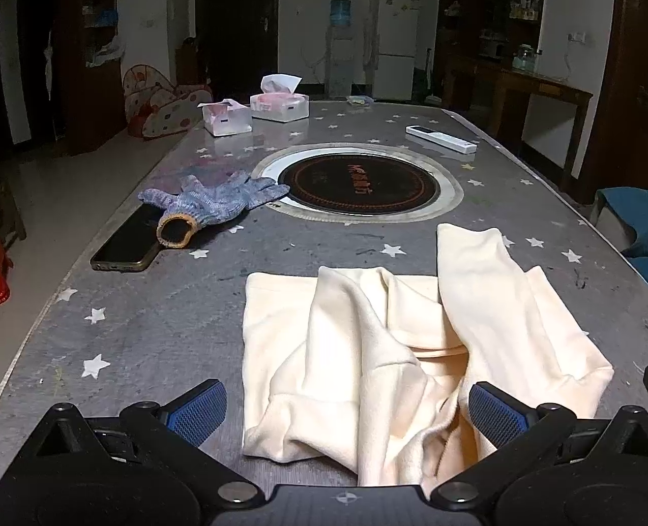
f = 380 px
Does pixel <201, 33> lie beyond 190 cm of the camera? Yep
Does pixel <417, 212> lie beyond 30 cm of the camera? Yep
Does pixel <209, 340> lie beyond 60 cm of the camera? Nope
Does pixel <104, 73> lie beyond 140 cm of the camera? Yep
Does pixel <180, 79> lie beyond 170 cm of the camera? Yep
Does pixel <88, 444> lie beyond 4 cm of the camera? Yep
